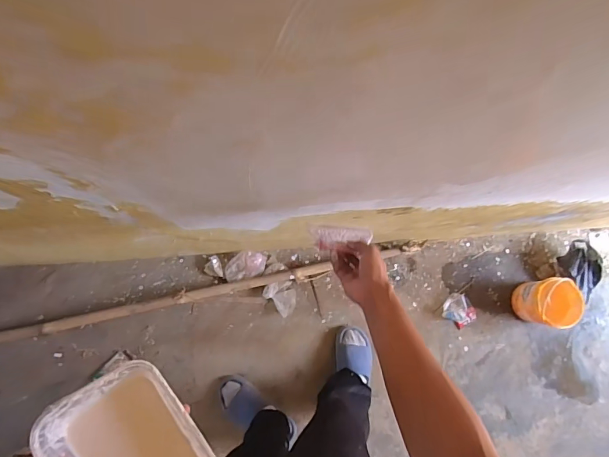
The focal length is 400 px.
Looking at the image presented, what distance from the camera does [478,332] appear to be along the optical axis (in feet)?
4.380

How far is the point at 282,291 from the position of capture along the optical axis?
1.318 metres

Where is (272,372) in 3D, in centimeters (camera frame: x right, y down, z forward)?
(-10.1, 46.3, 127.0)

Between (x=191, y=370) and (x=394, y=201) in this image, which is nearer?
(x=394, y=201)

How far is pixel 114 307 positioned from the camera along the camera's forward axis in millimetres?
1273

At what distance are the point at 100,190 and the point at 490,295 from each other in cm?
125.6

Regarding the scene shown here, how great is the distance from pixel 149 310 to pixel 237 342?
0.301 meters

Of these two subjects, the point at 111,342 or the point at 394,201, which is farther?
the point at 111,342

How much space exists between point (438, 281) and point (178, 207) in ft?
3.258

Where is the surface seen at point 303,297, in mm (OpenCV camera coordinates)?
(-3, 231, 1328)

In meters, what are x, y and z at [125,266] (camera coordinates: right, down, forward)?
(-0.590, 0.125, 1.305)

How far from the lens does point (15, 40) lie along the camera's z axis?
252mm

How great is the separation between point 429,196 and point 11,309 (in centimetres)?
127.6

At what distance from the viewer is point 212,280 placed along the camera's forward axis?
1.307 metres

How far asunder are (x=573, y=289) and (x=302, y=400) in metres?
0.899

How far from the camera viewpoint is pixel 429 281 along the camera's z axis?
136.5 centimetres

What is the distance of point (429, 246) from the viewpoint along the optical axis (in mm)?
1385

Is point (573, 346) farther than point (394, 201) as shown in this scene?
Yes

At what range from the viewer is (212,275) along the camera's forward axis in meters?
1.311

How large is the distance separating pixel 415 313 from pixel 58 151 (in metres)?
1.181

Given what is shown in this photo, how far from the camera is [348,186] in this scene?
0.702m
